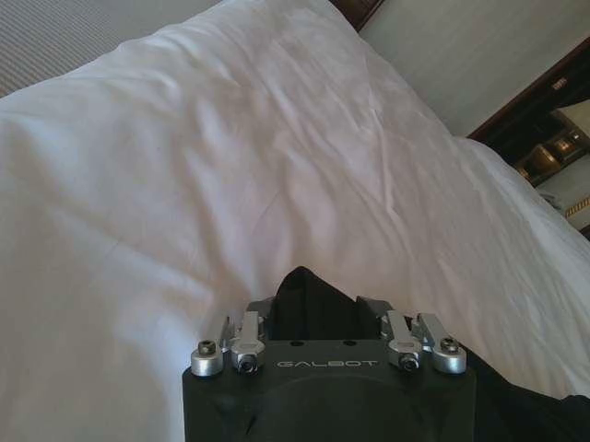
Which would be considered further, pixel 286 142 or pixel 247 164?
pixel 286 142

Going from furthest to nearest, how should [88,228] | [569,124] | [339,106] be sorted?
[569,124] → [339,106] → [88,228]

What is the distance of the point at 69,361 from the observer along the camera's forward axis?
5.20 inches

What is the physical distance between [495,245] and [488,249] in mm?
67

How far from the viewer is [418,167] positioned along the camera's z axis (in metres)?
0.65

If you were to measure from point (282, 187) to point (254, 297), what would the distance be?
0.361 feet

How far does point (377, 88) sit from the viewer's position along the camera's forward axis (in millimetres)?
824

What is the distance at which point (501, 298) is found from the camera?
52.3 centimetres

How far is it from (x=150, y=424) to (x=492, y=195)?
100.5cm

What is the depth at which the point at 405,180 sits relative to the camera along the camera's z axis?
0.52m

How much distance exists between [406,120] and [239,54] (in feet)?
1.79

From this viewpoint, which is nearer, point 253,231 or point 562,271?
point 253,231

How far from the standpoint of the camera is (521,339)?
47.0 centimetres

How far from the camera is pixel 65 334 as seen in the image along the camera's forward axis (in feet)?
0.45

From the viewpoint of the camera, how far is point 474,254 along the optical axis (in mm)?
564

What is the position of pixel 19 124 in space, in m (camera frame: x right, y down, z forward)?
(-0.141, -0.052, 0.183)

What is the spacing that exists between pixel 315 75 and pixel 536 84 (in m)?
3.50

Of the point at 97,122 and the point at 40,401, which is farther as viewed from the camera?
the point at 97,122

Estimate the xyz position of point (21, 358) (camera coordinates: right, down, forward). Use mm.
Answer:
(-94, 45, 123)

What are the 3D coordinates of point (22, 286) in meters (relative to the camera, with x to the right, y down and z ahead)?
(-0.105, 0.023, 0.137)

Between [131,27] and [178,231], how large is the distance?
632 millimetres

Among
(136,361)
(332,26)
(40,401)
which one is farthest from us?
(332,26)

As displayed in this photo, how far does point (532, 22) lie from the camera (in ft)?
9.83
